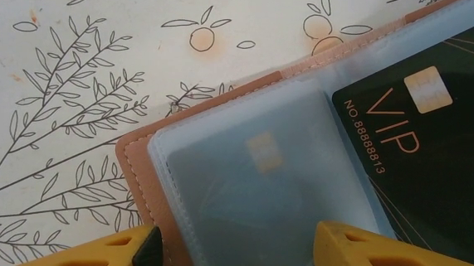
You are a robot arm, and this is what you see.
For alignment with the black VIP card at pixel (434, 169), the direction of travel is right.
The gripper, to aim squarely at the black VIP card at pixel (434, 169), must move in the image up.
